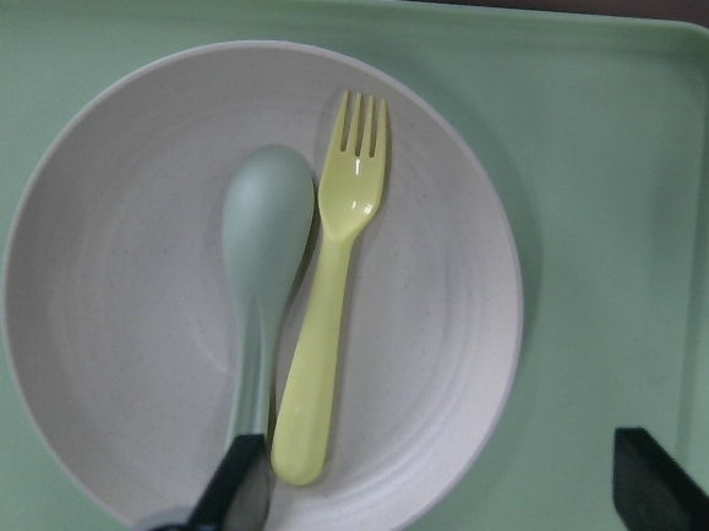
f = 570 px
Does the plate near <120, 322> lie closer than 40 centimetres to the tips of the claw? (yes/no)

yes

